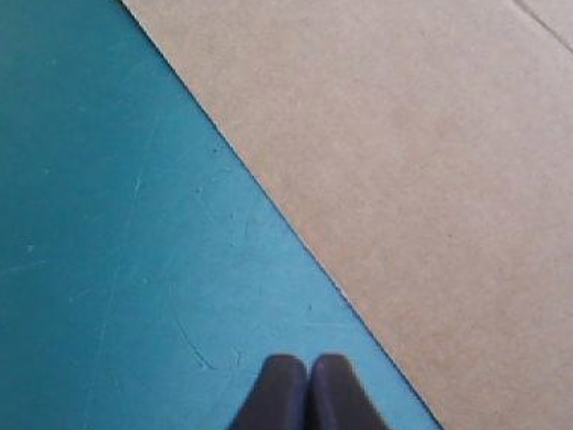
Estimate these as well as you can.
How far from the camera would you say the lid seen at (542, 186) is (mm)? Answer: Somewhere near 241 millimetres.
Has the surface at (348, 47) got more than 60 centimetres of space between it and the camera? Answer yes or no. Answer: No
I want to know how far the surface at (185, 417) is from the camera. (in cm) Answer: Depth: 22.4 centimetres.
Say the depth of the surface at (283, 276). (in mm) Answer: Close to 237 millimetres.
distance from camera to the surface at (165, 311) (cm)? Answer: I'd say 23.5 centimetres.
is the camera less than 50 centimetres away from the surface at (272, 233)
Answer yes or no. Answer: Yes
